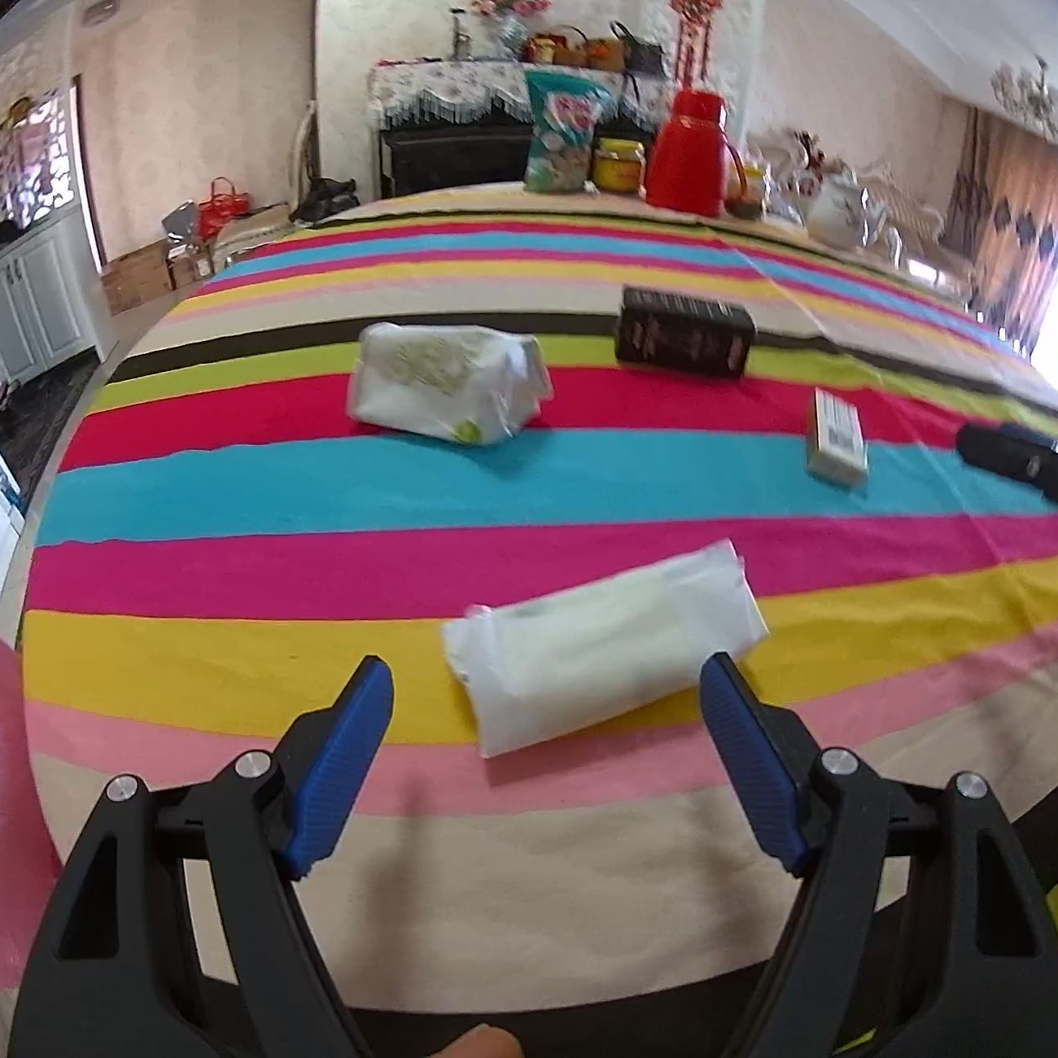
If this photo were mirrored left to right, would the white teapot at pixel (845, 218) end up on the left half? yes
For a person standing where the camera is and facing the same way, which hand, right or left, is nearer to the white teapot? right
